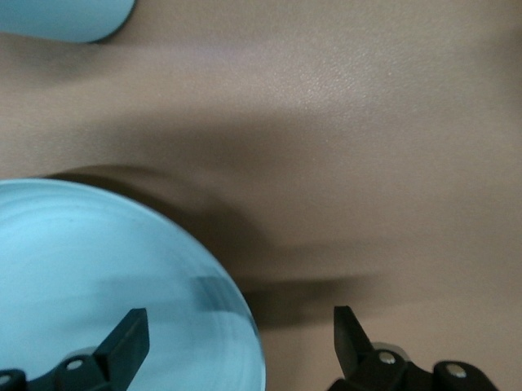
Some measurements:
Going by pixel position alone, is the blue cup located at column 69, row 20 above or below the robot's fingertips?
Above
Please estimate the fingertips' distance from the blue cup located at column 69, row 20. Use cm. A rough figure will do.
15 centimeters
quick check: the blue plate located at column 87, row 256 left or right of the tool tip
Left
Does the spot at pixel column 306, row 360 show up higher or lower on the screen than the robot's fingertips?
Lower
